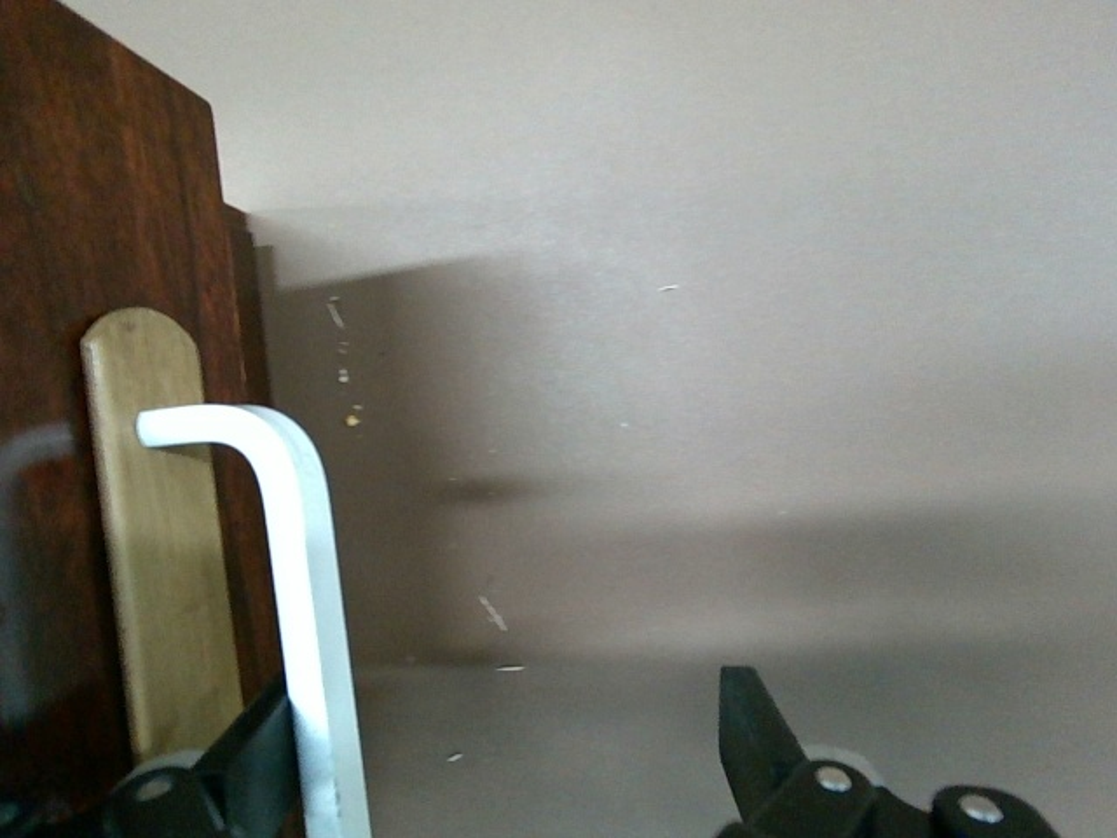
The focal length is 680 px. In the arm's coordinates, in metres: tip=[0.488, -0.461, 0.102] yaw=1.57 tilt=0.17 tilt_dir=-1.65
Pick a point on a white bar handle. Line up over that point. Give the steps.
White bar handle: pixel (273, 444)
Where the gripper would land: (586, 559)
Error right in the picture ≈ -0.040 m
Error up in the picture ≈ 0.062 m
Picture right, in the arm's axes = (cos(yaw), sin(yaw)) = (cos(1.57), sin(1.57)) = (0.001, 1.000)
Picture up, in the arm's axes = (-sin(yaw), cos(yaw)) = (-1.000, 0.001)
Move = error right × picture right + error up × picture up = -0.040 × (0.001, 1.000) + 0.062 × (-1.000, 0.001) = (-0.062, -0.040) m
Goal = tip + move = (0.488, -0.461) + (-0.062, -0.040) = (0.426, -0.501) m
Length of the move = √((-0.062)² + (-0.040)²) = 0.074 m
Lined up already (within 0.02 m)? 0.074 ≥ 0.02, so no
